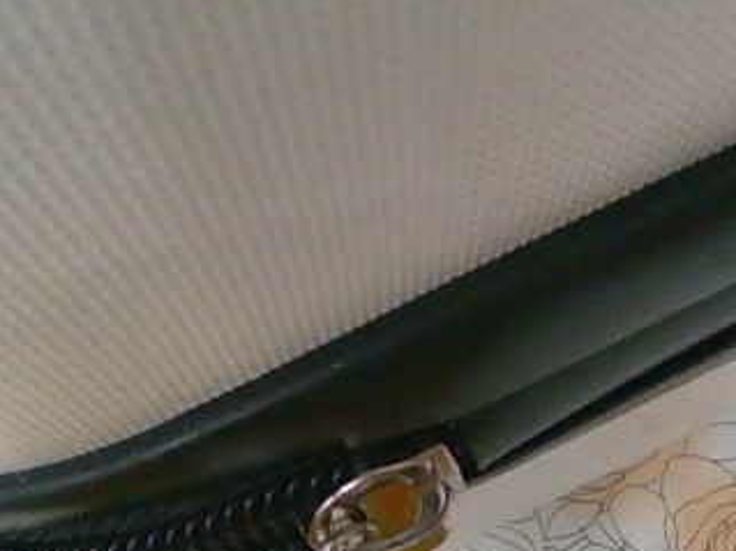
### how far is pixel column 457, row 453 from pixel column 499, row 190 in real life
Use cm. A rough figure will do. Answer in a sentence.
They're about 3 centimeters apart.

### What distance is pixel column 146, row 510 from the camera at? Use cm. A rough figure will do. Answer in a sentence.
I'd say 7 centimeters.

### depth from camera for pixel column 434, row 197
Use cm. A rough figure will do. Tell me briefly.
Roughly 6 centimeters.

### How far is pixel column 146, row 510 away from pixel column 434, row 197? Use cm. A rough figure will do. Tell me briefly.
Around 4 centimeters.

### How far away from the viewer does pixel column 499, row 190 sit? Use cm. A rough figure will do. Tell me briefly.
About 6 centimeters.

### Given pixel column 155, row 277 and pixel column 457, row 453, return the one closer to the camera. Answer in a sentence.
The nearer one is pixel column 155, row 277.

